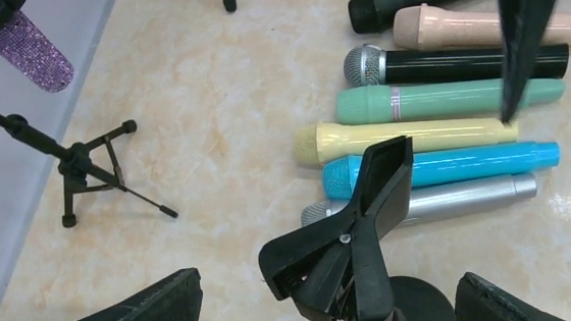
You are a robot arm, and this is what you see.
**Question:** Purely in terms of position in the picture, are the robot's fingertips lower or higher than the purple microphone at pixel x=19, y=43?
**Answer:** lower

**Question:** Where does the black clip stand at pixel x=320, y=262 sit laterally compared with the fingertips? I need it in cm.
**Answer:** 0.1 to the left

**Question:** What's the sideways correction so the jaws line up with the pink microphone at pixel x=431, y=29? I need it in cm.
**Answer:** 11.8 to the right

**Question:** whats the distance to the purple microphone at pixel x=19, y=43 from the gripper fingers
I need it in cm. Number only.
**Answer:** 35.8

